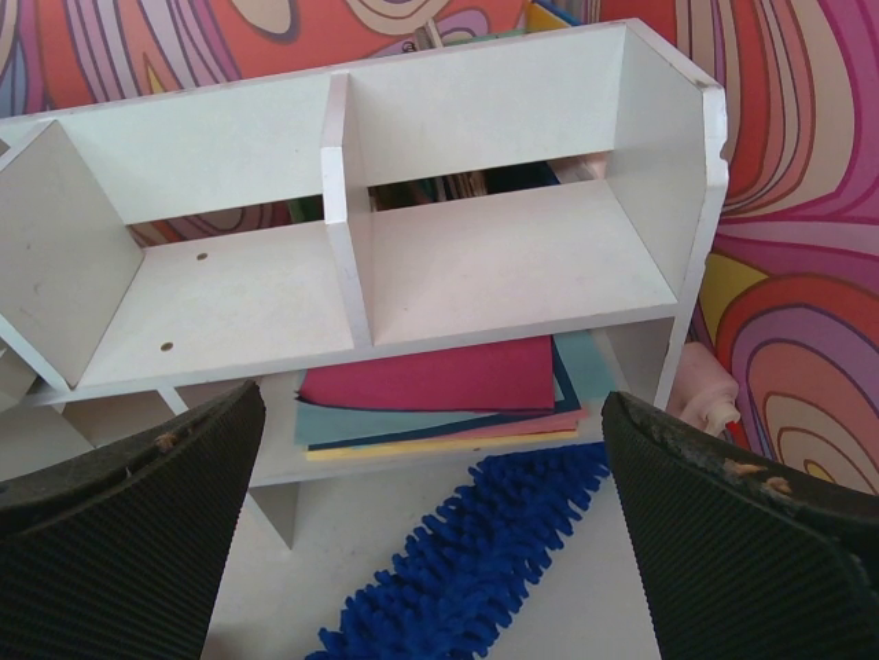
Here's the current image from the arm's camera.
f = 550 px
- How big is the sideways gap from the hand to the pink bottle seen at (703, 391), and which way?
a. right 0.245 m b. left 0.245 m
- a
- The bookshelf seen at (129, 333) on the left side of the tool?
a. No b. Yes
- b
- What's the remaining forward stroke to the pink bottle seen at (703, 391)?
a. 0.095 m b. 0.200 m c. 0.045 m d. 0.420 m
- b
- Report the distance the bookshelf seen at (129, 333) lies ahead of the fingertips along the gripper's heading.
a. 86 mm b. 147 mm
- b
